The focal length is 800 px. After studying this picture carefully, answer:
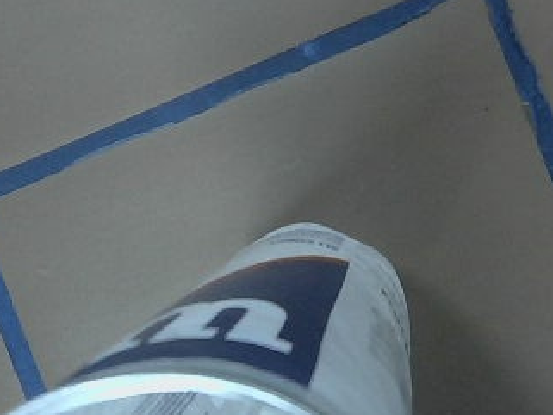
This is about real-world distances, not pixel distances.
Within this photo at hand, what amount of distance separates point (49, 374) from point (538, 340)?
0.694 feet

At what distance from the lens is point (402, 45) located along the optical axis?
12.82 inches

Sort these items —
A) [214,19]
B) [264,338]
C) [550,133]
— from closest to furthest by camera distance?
[264,338] → [550,133] → [214,19]

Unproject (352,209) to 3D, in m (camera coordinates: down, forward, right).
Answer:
(0.001, 0.332, 0.032)

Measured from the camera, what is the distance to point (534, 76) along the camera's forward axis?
316mm

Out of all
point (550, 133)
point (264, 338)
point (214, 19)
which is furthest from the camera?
point (214, 19)

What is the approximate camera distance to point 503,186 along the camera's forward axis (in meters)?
0.320

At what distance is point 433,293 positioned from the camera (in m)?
0.328

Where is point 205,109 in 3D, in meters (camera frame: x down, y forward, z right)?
(-0.042, 0.342, -0.030)

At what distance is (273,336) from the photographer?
15.5 centimetres

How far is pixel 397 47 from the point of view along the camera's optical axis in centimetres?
32.6

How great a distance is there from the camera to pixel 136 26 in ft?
1.135

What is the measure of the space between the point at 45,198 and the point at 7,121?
0.124 feet

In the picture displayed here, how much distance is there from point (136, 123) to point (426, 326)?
150mm

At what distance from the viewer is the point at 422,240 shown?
1.075ft

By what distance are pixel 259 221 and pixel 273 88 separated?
0.185 ft

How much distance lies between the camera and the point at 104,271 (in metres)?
0.354

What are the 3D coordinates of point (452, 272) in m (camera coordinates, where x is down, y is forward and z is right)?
(0.027, 0.326, 0.073)

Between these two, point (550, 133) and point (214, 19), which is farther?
point (214, 19)

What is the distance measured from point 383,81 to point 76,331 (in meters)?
0.171

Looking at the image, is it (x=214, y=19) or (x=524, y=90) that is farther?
(x=214, y=19)

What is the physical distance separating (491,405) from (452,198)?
0.287 ft

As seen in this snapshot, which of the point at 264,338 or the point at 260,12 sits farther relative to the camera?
the point at 260,12
